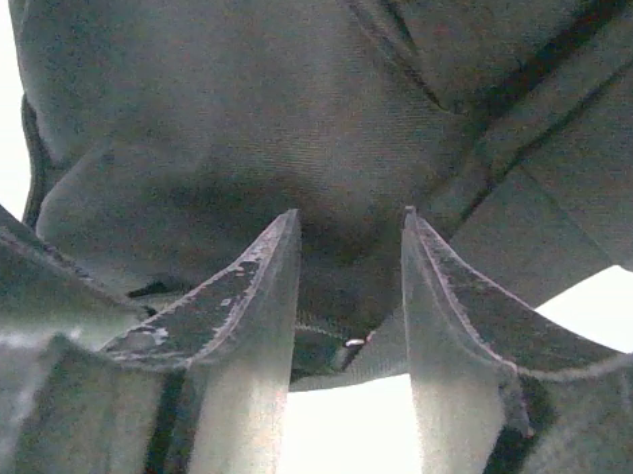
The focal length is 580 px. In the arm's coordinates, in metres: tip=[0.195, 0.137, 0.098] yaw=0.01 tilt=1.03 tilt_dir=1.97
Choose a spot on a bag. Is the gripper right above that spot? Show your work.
Bag: at (563, 38)
Spot straight below the gripper: (407, 217)
Offset right in the image ~ 0.045 m
Offset up in the image ~ 0.052 m
Image right, in the arm's axes = (cos(yaw), sin(yaw)) = (cos(0.01), sin(0.01)) = (1.000, 0.010)
Image up, in the arm's axes = (-sin(yaw), cos(yaw)) = (-0.010, 1.000)
Move = offset right * image right + offset up * image up = 0.045 * (1.000, 0.010) + 0.052 * (-0.010, 1.000) = (0.044, 0.052) m
Target = tip + move = (0.195, 0.137) + (0.044, 0.052) = (0.239, 0.189) m
Distance to move = sqrt(0.044**2 + 0.052**2) = 0.068 m
Lined up (within 0.02 m)? 0.068 >= 0.02, so no
